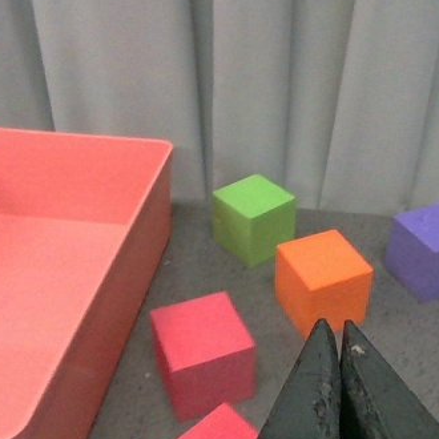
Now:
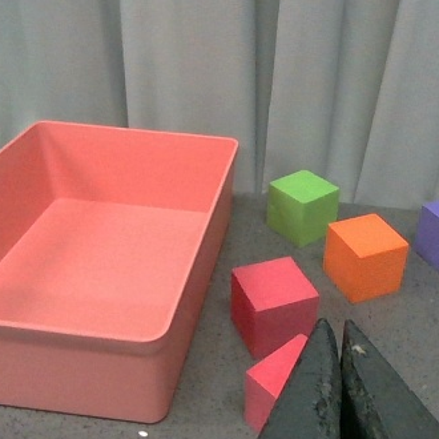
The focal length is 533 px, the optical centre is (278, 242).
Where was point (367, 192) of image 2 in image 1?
[334, 196]
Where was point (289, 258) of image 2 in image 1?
[223, 294]
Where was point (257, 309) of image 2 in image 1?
[175, 367]
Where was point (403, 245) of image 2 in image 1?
[366, 271]
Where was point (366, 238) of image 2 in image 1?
[321, 265]
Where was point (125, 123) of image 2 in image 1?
[49, 122]
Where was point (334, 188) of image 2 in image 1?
[289, 197]
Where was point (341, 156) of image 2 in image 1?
[302, 155]
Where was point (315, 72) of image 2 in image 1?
[265, 59]
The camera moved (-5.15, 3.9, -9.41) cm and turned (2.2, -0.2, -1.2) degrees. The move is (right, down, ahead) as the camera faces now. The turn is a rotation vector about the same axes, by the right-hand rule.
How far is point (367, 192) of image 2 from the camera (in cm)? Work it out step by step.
Same point in image 1: (334, 196)
Lens distortion: small
Corrected for the turn = (334, 196) rotated by (-2.2, 0.2, 1.2) degrees = (336, 218)
Parallax in x = 336 - 367 = -31 px
Pixels from centre = 336 - 278 = 58 px
Depth = (focal length * move right - pixels from centre * move ahead) / parallax = (533 * (-5.15) - 58 * (-9.41)) / (-31) = (-2744.95 - (-545.78)) / (-31) = -2199.17 / (-31) = 70.9 cm
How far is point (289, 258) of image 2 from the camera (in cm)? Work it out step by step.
Same point in image 1: (223, 294)
Lens distortion: small
Corrected for the turn = (223, 294) rotated by (-2.2, 0.2, 1.2) degrees = (223, 314)
Parallax in x = 223 - 289 = -66 px
Pixels from centre = 223 - 278 = -55 px
Depth = (focal length * move right - pixels from centre * move ahead) / parallax = (533 * (-5.15) - (-55) * (-9.41)) / (-66) = (-2744.95 - 517.55) / (-66) = -3262.5 / (-66) = 49.4 cm
